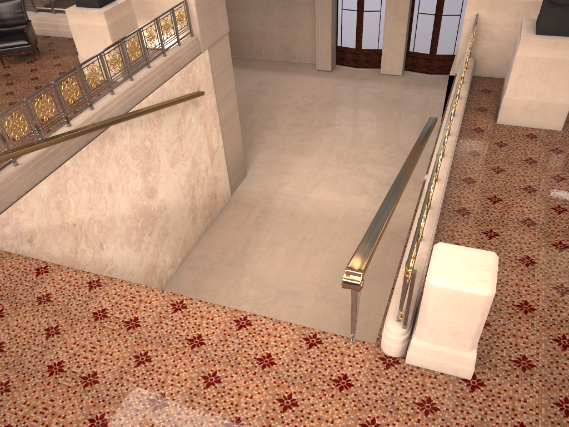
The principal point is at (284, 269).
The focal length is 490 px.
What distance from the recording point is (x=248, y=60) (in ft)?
50.8

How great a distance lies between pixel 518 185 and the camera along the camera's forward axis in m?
4.86

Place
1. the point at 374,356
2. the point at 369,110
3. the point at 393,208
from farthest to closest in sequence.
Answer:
1. the point at 369,110
2. the point at 393,208
3. the point at 374,356

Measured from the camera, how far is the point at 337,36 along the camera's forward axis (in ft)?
46.5

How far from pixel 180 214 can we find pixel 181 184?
20.4 inches

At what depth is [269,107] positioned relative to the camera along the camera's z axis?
13.0 metres

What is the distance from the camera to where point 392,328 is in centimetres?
333

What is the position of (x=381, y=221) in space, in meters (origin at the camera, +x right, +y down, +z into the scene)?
(0.72, -0.36, 3.65)

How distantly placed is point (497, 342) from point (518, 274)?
78 centimetres

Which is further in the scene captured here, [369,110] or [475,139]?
[369,110]

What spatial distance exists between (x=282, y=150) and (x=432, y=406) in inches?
355

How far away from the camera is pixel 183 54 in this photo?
24.7 ft

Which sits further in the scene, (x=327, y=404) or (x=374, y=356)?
(x=374, y=356)

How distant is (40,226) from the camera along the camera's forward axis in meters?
5.54

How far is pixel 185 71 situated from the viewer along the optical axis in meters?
7.62

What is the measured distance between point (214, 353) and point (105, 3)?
228 inches

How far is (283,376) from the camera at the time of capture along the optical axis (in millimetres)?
3410

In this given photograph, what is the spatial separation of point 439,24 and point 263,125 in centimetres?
548

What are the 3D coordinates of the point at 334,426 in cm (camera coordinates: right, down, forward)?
(32, 100, 312)

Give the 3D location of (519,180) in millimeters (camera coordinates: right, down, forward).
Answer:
(2359, -891, 4918)

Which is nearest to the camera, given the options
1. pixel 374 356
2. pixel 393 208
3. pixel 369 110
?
pixel 374 356

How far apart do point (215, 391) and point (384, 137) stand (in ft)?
31.3
